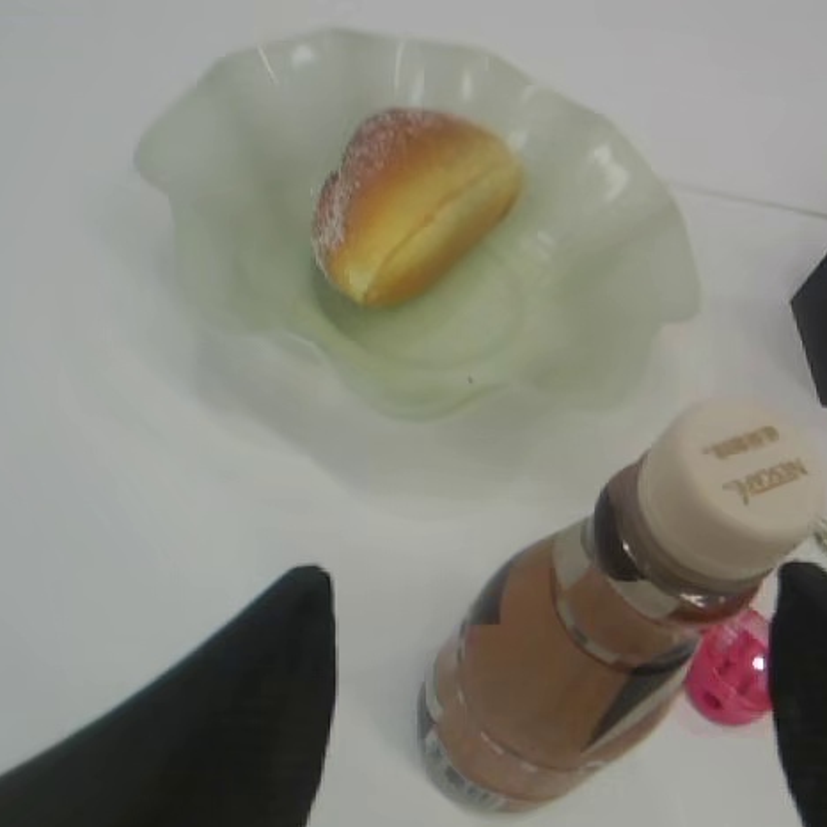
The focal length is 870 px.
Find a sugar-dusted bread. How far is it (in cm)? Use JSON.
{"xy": [425, 181], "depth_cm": 33.5}
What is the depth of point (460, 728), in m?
0.228
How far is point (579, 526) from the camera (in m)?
0.189
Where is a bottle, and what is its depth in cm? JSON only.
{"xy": [563, 666], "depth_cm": 19.2}
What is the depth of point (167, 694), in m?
0.085
